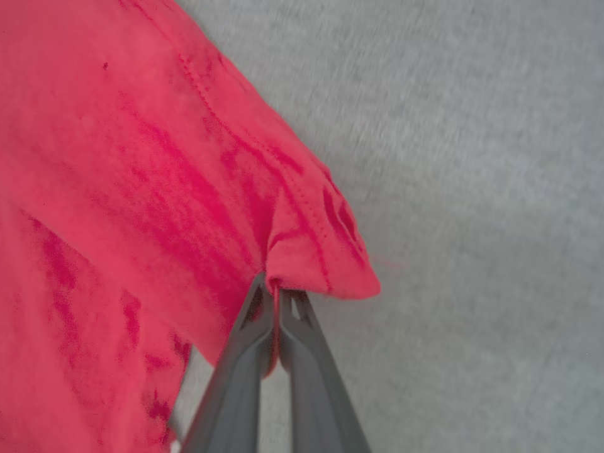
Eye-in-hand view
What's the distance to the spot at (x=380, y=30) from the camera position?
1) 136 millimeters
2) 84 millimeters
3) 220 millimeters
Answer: 1) 136 millimeters
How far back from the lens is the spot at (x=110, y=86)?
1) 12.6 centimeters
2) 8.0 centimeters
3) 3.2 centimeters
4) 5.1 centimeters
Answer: 1) 12.6 centimeters
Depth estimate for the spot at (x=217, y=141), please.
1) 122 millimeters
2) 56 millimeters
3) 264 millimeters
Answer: 1) 122 millimeters
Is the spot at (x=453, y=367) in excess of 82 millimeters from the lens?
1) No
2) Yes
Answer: 2) Yes
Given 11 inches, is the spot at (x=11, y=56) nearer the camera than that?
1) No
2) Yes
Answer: 2) Yes
